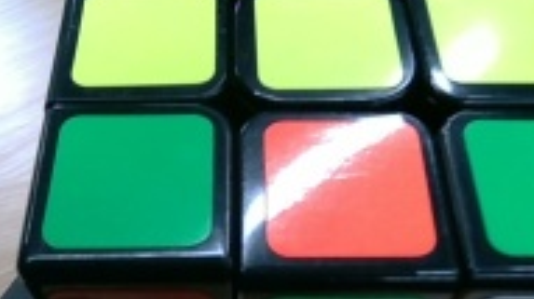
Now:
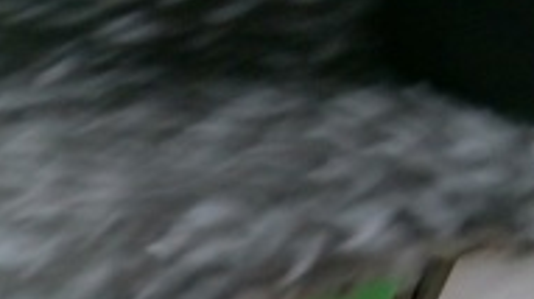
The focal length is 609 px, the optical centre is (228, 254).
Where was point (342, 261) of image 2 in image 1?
moved
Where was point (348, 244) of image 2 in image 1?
out of view
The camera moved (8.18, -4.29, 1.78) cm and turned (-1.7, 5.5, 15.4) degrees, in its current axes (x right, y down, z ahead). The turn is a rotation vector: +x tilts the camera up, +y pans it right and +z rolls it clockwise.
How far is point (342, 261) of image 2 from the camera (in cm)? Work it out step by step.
Match in image 1: it moved, so can't triangulate
Depth ≈ 5.1 cm
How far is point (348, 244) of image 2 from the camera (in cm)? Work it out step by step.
Match in image 1: out of view, so can't triangulate
Depth ≈ 5.0 cm
